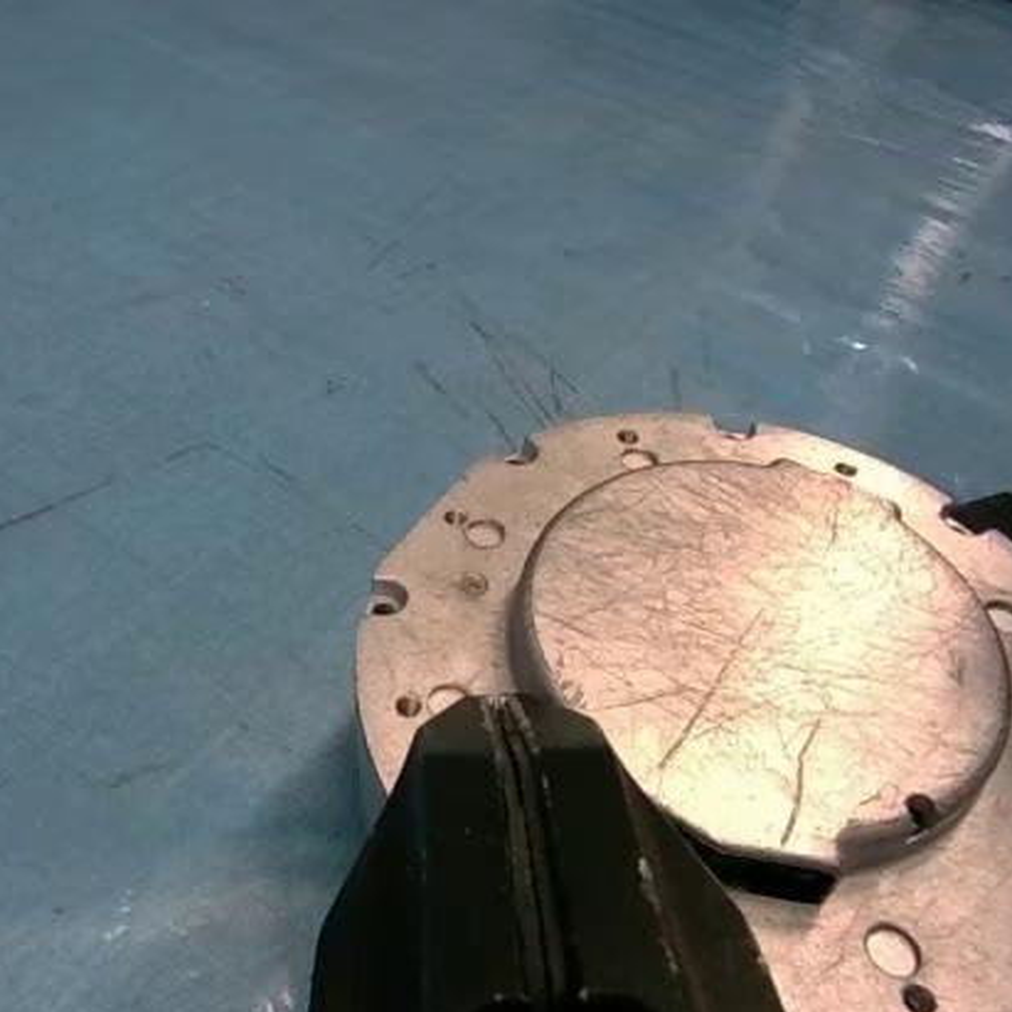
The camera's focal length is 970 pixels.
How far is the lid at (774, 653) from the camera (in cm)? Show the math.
Physical size ~ 5.6 cm
Opposite edges: (604, 483), (936, 815)
Size in the image = sqrt((936 - 604)**2 + (815 - 483)**2) = 470 px
Distance = focal length * physical size / size in the image = 970 * 5.6 / 470 = 11.6 cm
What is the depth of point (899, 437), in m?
0.23
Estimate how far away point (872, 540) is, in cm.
12.3
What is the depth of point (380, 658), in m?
0.11
